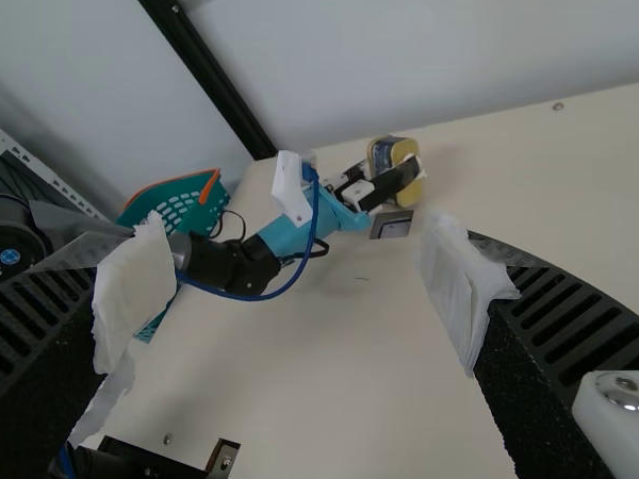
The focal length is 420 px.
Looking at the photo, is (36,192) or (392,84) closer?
(392,84)

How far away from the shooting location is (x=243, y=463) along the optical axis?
0.489 m

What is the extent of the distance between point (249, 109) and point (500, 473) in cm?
76.9

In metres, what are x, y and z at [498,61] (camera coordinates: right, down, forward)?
(0.279, -0.277, 0.645)

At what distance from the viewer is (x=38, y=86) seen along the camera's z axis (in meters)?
1.070

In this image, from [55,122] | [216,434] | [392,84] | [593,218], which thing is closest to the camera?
[593,218]

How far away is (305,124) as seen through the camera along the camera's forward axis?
34.34 inches

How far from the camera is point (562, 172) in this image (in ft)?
1.753

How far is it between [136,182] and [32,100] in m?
0.335

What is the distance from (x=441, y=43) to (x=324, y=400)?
55.7 cm

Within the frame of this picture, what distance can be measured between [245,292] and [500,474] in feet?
1.029

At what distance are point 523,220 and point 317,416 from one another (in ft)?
1.134

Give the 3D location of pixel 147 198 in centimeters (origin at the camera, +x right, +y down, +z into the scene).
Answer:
(-41.4, -9.9, 100.6)

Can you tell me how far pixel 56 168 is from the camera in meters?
1.372

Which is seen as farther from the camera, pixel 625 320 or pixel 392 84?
pixel 392 84

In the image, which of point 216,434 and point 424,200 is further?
point 424,200

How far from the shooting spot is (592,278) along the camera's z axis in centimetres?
43.5

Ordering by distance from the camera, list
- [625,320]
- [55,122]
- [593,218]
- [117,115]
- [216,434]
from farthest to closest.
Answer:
[55,122] > [117,115] > [216,434] > [593,218] > [625,320]

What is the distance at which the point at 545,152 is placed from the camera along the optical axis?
0.567 meters

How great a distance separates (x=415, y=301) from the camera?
520mm

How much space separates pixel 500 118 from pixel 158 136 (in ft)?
2.680

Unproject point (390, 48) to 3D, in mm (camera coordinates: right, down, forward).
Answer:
(117, -315, 688)

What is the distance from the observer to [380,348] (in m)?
0.501
